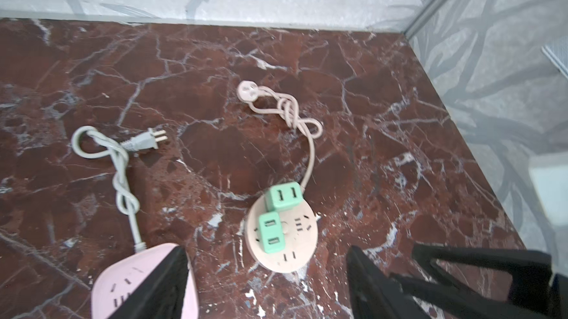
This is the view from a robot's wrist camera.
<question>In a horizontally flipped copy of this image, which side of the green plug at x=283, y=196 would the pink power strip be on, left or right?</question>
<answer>right</answer>
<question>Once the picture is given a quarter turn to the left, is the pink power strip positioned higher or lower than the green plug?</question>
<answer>lower</answer>
